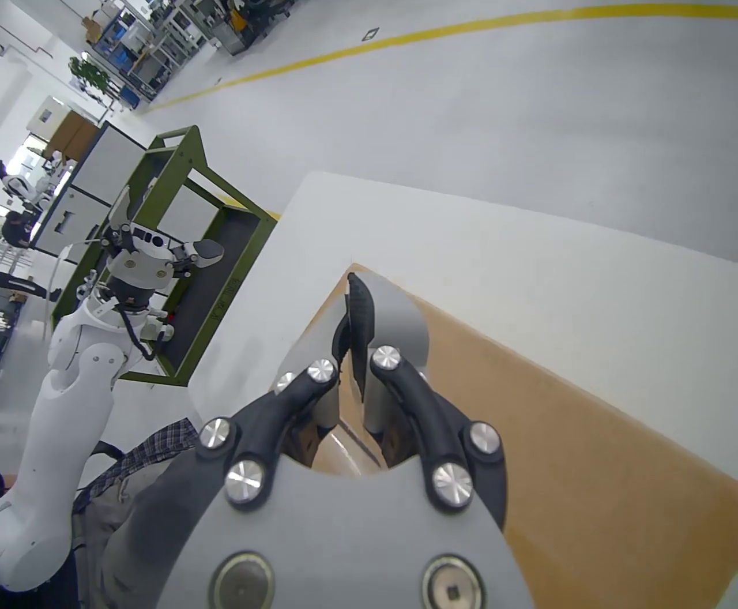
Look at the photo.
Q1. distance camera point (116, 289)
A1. 340 millimetres

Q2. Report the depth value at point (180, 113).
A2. 3428 millimetres

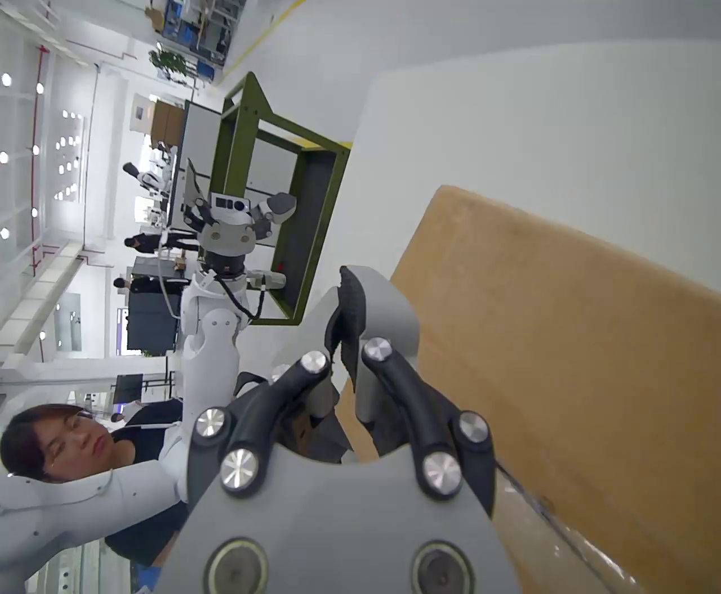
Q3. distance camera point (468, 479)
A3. 57 millimetres

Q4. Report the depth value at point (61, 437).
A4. 503 millimetres

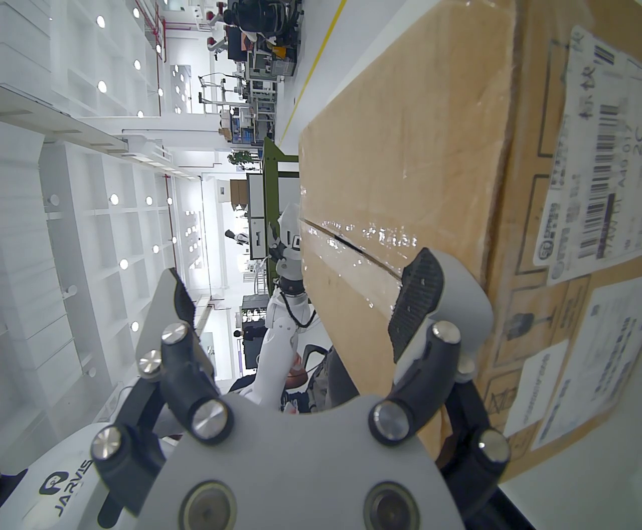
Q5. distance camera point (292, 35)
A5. 3219 millimetres

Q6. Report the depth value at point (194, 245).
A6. 6573 millimetres

